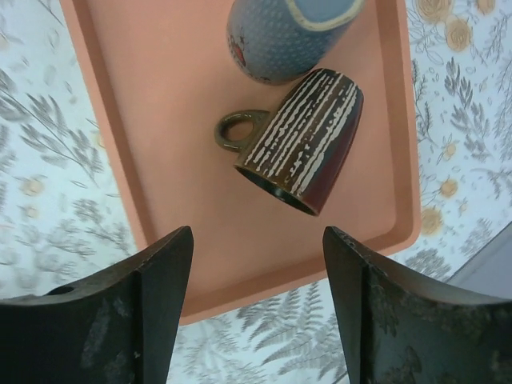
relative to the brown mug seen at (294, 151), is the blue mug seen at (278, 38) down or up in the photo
Up.
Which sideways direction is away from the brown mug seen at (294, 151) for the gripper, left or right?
Left.
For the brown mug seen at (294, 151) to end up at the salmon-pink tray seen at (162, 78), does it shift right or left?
Left.
